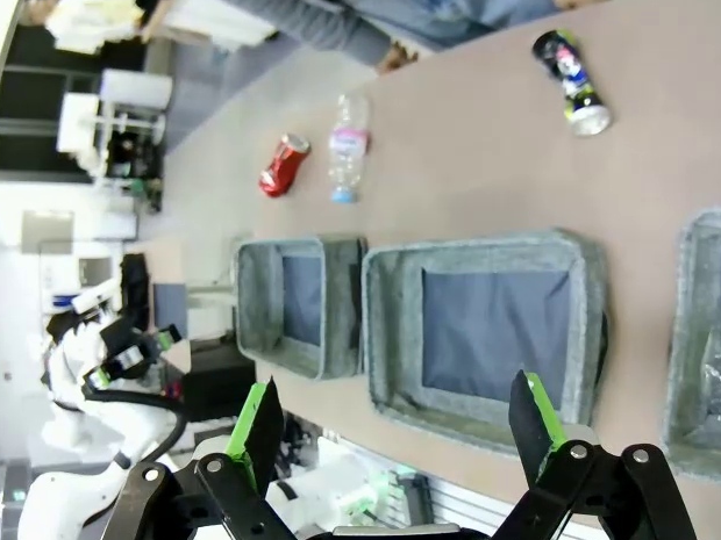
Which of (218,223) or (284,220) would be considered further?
(218,223)

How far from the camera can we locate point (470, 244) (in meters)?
0.430

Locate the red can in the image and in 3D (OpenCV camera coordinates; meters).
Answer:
(284,163), at (-0.140, -0.198, 0.765)

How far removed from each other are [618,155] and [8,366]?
653.2cm

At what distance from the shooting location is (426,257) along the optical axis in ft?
1.823

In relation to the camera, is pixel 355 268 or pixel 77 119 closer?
pixel 355 268

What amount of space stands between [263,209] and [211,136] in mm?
3123

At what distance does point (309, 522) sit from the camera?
2.508 ft

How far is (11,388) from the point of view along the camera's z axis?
13.900 feet

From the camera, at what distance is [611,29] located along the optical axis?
14.10 inches

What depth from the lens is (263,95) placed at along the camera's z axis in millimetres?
2883

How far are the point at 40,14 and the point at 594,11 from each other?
3.750 metres

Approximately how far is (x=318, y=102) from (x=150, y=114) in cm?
353.9

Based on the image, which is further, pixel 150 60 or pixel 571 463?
pixel 150 60

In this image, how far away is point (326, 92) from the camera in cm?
230.8

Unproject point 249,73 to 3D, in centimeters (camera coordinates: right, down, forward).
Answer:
(-88.4, -157.3, 309.3)

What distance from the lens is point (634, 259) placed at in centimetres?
36.4

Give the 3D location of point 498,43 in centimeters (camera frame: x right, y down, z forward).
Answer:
(17.5, -28.9, 47.1)
